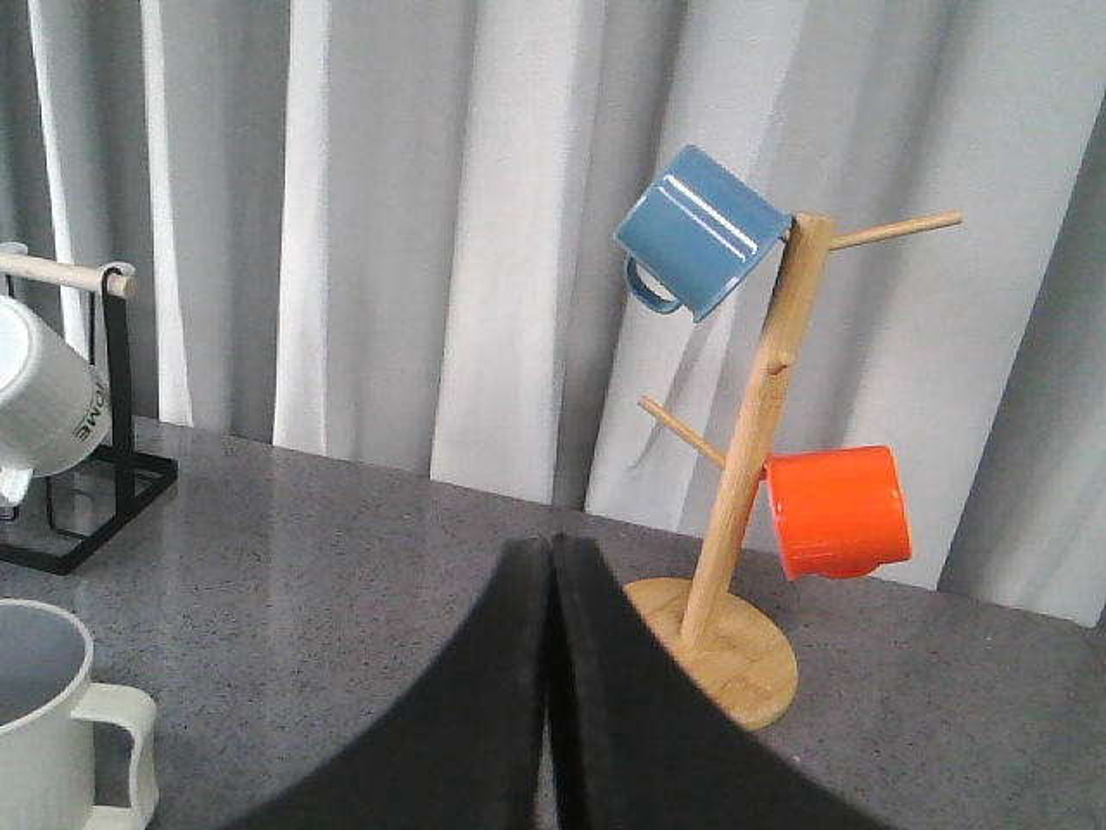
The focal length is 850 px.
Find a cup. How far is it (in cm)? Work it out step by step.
Location: (697, 229)
Endpoints: (641, 196), (741, 281)
Size in pixels = √((741 - 641)² + (281 - 196)²) = 131 px
Actual size ≈ 6.7 cm
Distance from the camera = focal length × actual size / size in pixels = 850 × 6.7 / 131 = 43.5 cm
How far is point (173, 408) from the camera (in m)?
0.726
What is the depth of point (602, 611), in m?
0.091
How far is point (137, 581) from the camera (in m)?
0.542
